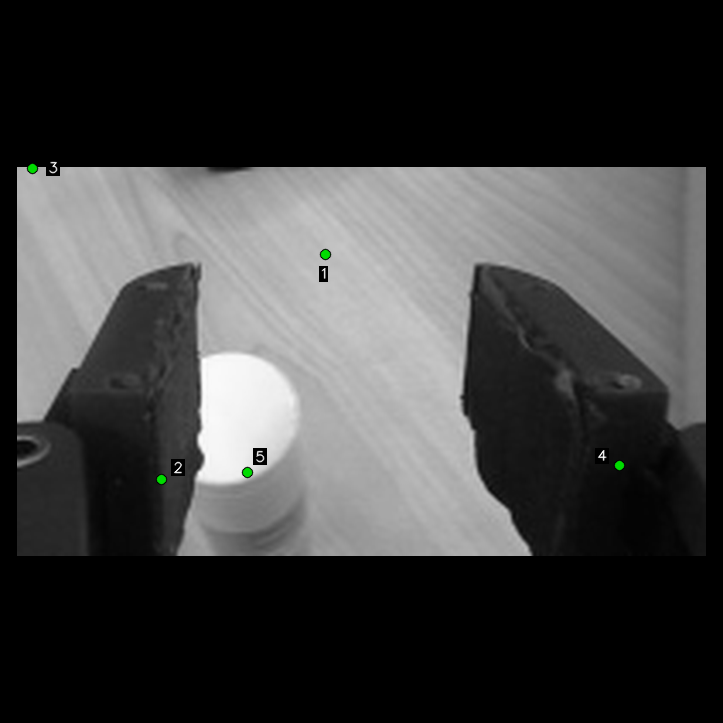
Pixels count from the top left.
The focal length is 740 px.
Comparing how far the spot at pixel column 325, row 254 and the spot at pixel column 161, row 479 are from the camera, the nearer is the spot at pixel column 161, row 479.
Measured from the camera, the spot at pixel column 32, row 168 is 28.7 centimetres away.
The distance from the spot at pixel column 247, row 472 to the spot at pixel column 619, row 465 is 6.4 centimetres.
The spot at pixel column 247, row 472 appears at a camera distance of 12.4 centimetres.
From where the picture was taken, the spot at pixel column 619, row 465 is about 7.8 centimetres away.
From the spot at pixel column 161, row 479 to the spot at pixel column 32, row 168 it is 25.8 centimetres.
